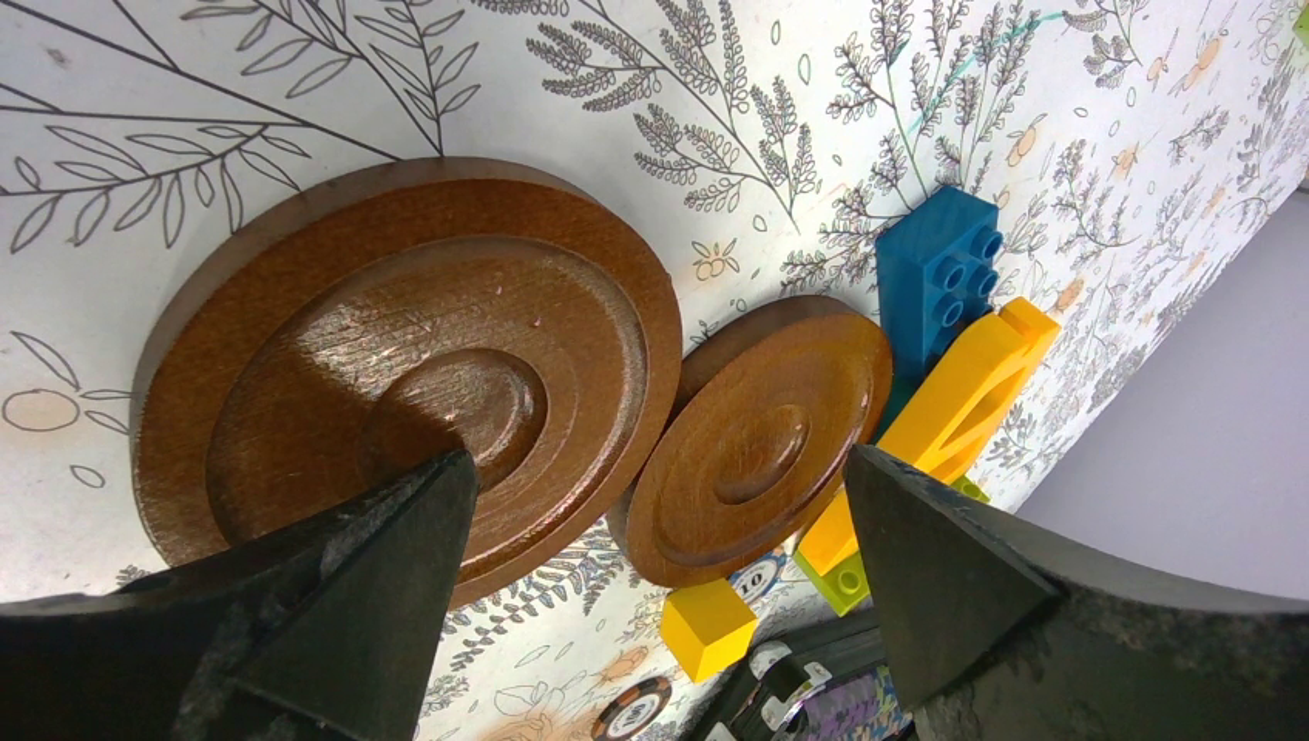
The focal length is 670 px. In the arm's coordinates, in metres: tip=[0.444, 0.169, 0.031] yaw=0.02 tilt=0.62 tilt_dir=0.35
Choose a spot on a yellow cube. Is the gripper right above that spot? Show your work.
Yellow cube: pixel (706, 625)
Going straight down, the gripper lands at: (615, 414)
Error right in the image: about 0.028 m
Error up in the image: about -0.114 m
Image right, in the arm's axes = (cos(yaw), sin(yaw)) = (cos(0.02), sin(0.02)) = (1.000, 0.020)
Image up, in the arm's axes = (-sin(yaw), cos(yaw)) = (-0.020, 1.000)
Move = error right * image right + error up * image up = 0.028 * (1.000, 0.020) + (-0.114) * (-0.020, 1.000) = (0.030, -0.113) m
Goal = tip + move = (0.444, 0.169) + (0.030, -0.113) = (0.474, 0.056) m
Distance to move = sqrt(0.030^2 + (-0.113)^2) = 0.117 m
Lined up (within 0.02 m)? 0.117 >= 0.02, so no
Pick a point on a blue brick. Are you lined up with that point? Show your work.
Blue brick: pixel (939, 247)
Going straight down, the gripper lands at: (615, 414)
Error right in the image: about 0.106 m
Error up in the image: about 0.015 m
Image right, in the arm's axes = (cos(yaw), sin(yaw)) = (cos(0.02), sin(0.02)) = (1.000, 0.020)
Image up, in the arm's axes = (-sin(yaw), cos(yaw)) = (-0.020, 1.000)
Move = error right * image right + error up * image up = 0.106 * (1.000, 0.020) + 0.015 * (-0.020, 1.000) = (0.106, 0.017) m
Goal = tip + move = (0.444, 0.169) + (0.106, 0.017) = (0.550, 0.186) m
Distance to move = sqrt(0.106^2 + 0.017^2) = 0.107 m
Lined up (within 0.02 m)? 0.107 >= 0.02, so no
